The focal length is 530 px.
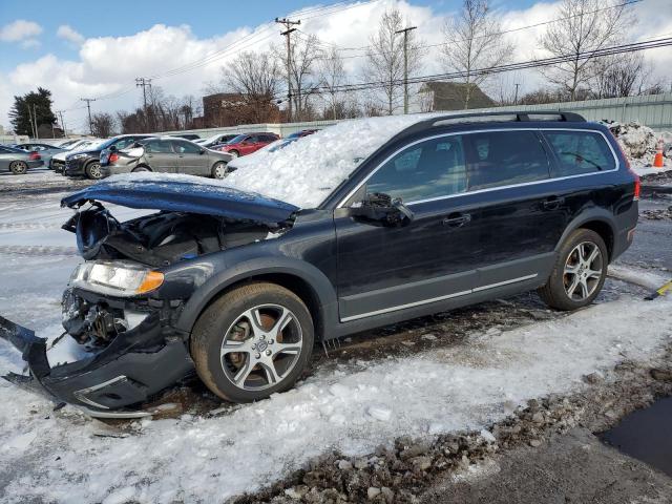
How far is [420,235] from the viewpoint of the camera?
146 inches

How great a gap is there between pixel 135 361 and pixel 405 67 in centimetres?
3849

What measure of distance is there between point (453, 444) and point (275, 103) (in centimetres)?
5364

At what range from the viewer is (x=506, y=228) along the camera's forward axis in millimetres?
4109

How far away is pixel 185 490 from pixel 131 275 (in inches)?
48.2

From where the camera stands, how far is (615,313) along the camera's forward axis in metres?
4.66

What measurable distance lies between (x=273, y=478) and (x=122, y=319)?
1265 mm

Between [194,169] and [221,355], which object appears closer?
[221,355]

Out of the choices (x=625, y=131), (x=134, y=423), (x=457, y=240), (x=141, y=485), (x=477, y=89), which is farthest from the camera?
(x=477, y=89)

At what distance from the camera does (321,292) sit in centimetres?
342

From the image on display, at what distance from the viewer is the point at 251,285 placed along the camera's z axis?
3.21 m

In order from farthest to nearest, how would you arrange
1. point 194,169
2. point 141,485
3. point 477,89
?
1. point 477,89
2. point 194,169
3. point 141,485

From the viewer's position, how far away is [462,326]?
14.7 feet

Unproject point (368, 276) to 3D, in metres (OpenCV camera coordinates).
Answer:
(0.22, 0.17, 3.57)

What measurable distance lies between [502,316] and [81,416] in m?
3.40

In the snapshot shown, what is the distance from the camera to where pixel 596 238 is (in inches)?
186

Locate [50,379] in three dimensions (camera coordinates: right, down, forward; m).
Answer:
(-1.54, 0.69, 2.86)

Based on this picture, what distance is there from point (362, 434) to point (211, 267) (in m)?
1.26

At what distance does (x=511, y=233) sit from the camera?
4156mm

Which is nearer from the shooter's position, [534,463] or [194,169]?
[534,463]

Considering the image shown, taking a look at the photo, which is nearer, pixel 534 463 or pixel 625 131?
pixel 534 463

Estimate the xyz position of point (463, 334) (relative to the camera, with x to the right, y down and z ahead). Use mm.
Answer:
(1036, 669, 4301)

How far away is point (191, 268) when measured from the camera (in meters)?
3.00
